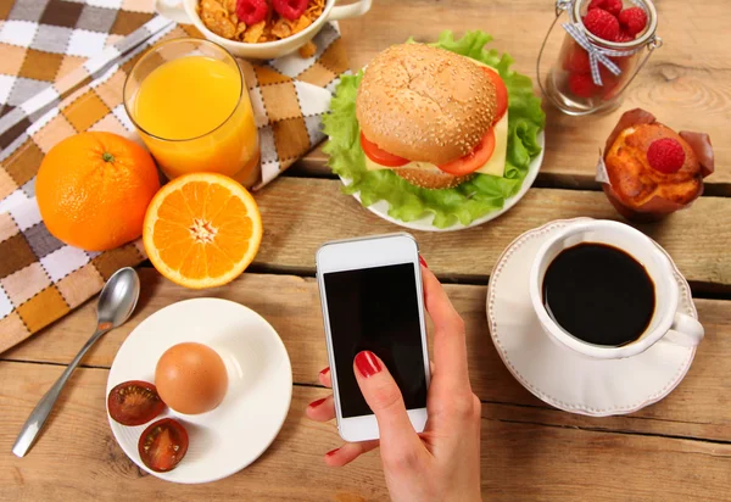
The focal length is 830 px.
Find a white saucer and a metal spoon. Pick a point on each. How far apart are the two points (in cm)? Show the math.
White saucer: at (565, 364), depth ≈ 53.0 cm
Metal spoon: at (105, 321), depth ≈ 57.7 cm
Offset across the image ≈ 31.1 cm
Depth offset = 57.7 - 53.0 = 4.7 cm
Total distance = √(offset across the image² + depth offset²) = √(31.1² + 4.7²) = 31.5 cm
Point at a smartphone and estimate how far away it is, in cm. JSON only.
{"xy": [374, 323], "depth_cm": 48.0}
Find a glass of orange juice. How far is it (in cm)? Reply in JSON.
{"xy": [194, 110], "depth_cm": 57.1}
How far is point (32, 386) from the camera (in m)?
0.58
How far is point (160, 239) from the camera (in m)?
0.56
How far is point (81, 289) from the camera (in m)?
0.59
